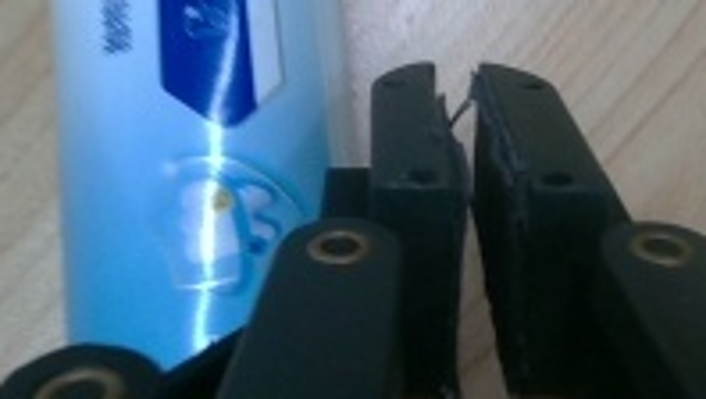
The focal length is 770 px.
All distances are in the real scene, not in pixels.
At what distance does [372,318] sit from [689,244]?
0.032 m

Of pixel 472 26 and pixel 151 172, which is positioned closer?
pixel 151 172

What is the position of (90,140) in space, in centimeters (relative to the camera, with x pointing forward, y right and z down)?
(9.7, -3.2, -0.7)

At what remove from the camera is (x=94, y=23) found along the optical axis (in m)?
0.098

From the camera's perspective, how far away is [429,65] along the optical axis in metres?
0.105

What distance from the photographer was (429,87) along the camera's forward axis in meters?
0.099

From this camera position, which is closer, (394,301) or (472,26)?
(394,301)

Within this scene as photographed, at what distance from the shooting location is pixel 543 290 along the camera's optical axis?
80 mm

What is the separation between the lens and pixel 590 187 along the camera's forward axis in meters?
0.078

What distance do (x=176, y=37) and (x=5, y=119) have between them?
1.85 inches

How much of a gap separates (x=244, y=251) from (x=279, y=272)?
0.70 inches

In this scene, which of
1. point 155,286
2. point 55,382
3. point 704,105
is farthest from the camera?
point 704,105

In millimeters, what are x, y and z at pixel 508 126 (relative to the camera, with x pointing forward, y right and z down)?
(90, 18, -9)

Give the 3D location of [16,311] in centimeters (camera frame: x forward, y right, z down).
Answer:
(12.1, -5.1, 1.7)

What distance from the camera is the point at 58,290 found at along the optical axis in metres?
0.122

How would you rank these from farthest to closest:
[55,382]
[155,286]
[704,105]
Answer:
1. [704,105]
2. [155,286]
3. [55,382]

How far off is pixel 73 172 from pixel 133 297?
2.0cm

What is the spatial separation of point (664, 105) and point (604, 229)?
5.8 centimetres

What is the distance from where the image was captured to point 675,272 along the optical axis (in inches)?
2.73

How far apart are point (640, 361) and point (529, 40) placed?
0.247 feet

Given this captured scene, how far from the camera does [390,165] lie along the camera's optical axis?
0.271ft

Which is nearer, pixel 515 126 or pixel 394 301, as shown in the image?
pixel 394 301

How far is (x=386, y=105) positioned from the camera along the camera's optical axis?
9.6 cm
